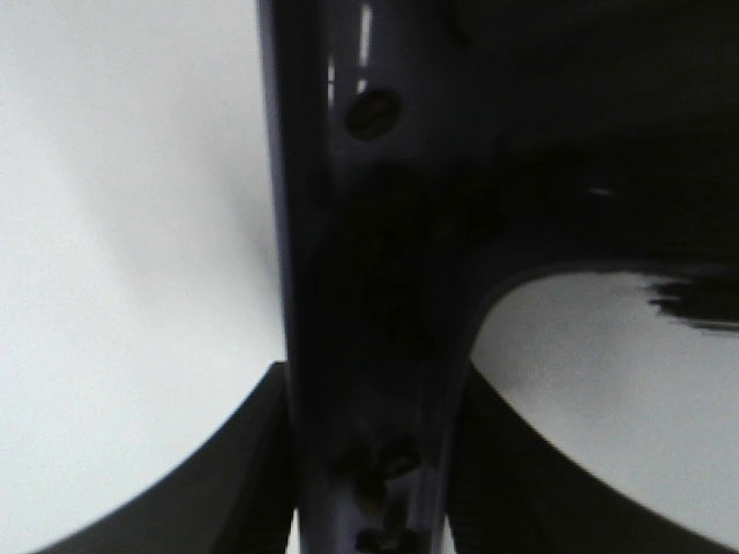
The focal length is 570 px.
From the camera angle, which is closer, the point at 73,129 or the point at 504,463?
the point at 504,463

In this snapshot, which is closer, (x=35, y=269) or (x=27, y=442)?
(x=35, y=269)

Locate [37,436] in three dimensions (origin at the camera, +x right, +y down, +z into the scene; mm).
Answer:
(-115, 64, 200)

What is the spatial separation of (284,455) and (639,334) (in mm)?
92

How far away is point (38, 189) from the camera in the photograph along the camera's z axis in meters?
0.150

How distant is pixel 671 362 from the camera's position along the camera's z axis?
0.469 ft

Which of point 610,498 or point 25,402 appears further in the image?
point 25,402

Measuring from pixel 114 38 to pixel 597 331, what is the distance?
0.433 ft

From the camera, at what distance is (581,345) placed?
5.71 inches

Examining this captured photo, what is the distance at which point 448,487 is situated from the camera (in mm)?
112

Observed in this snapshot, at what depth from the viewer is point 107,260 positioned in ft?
0.513

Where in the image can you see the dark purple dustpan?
(346,231)

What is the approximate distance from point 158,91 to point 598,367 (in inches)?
4.99

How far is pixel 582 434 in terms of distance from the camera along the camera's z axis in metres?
0.159

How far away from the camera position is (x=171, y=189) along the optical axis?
0.142m

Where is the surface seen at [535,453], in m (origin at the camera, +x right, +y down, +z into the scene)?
(0.024, 0.029, 0.082)

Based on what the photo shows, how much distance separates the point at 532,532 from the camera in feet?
0.211

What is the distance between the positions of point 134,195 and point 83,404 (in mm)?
84
